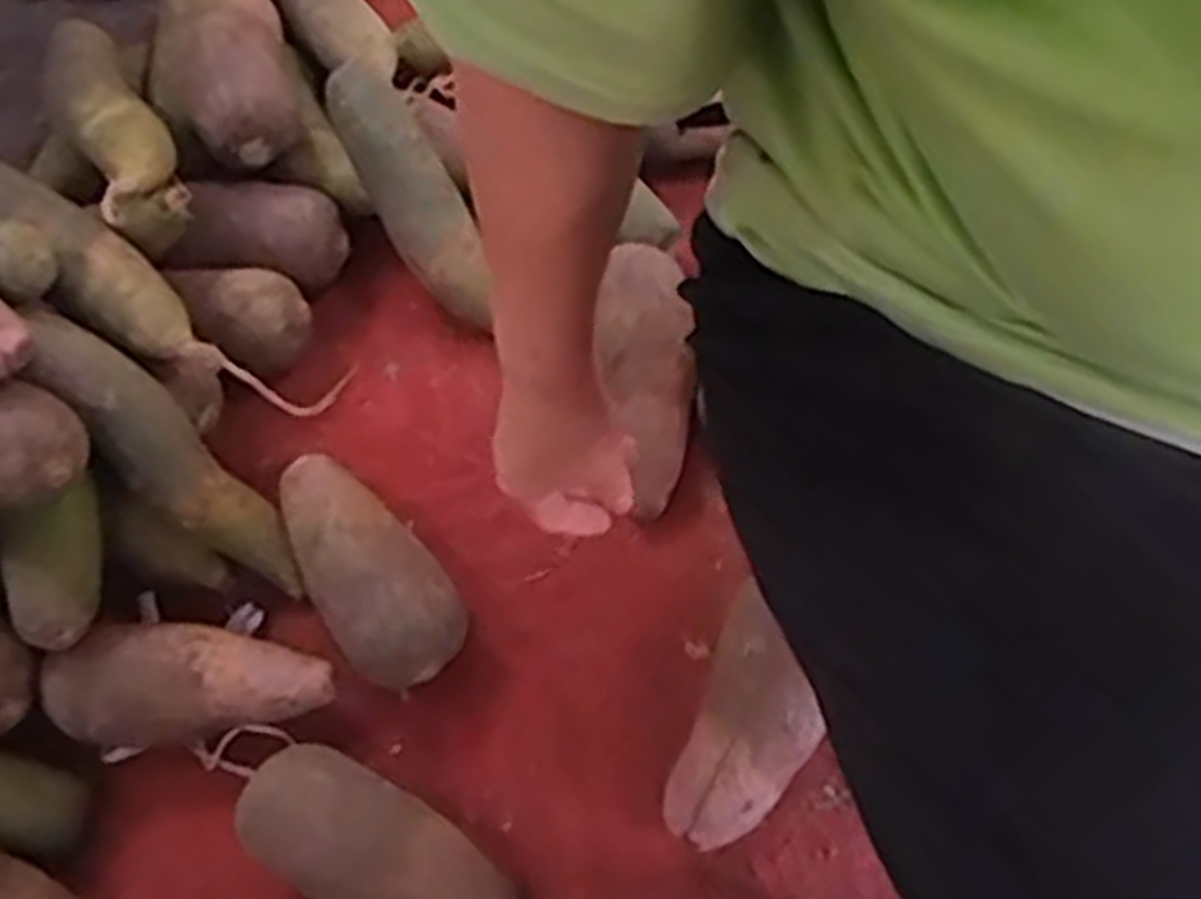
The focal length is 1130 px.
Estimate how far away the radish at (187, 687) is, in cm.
65.4
